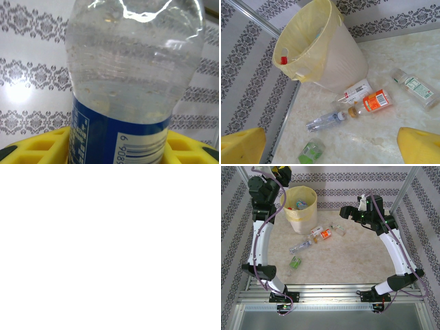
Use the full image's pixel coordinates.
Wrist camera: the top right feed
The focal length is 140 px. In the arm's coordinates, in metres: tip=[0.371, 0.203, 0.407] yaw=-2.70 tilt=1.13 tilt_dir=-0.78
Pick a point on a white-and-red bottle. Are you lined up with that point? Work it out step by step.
White-and-red bottle: at (356, 93)
Going straight down, the gripper lands at: (417, 158)
Offset right in the picture ≈ -0.121 m
Offset up in the picture ≈ 0.211 m
Picture right, in the arm's axes = (cos(yaw), sin(yaw)) = (cos(-2.70), sin(-2.70)) = (-0.904, -0.427)
Picture up, in the arm's axes = (-sin(yaw), cos(yaw)) = (0.427, -0.904)
Move = offset right × picture right + offset up × picture up = -0.121 × (-0.904, -0.427) + 0.211 × (0.427, -0.904) = (0.199, -0.139) m
New position = tip + move = (0.371, 0.203) + (0.199, -0.139) = (0.570, 0.064) m
Distance to move = √(0.199² + (-0.139)²) = 0.243 m
Lined up (within 0.02 m)? 0.243 ≥ 0.02, so no
